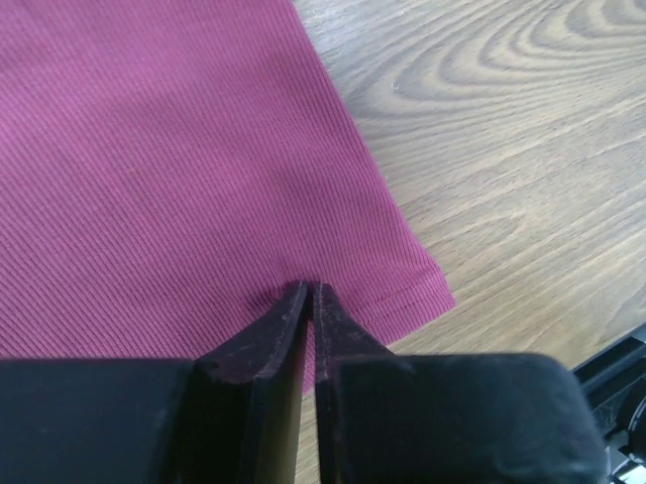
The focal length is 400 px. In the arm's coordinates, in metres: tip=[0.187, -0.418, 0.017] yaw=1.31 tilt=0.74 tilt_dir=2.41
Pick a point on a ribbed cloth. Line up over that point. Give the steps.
Ribbed cloth: at (189, 171)
Going straight down, the gripper lands at: (310, 290)
Offset right in the image ≈ -0.040 m
Offset up in the image ≈ 0.045 m
Image right, in the arm's axes = (cos(yaw), sin(yaw)) = (cos(1.31), sin(1.31)) = (0.258, 0.966)
Image up, in the arm's axes = (-sin(yaw), cos(yaw)) = (-0.966, 0.258)
Move = offset right * image right + offset up * image up = -0.040 * (0.258, 0.966) + 0.045 * (-0.966, 0.258) = (-0.054, -0.027) m
Target = tip + move = (0.187, -0.418) + (-0.054, -0.027) = (0.133, -0.445) m
Length of the move = sqrt((-0.054)^2 + (-0.027)^2) = 0.060 m
Lined up before the move (within 0.02 m)? 0.060 >= 0.02, so no
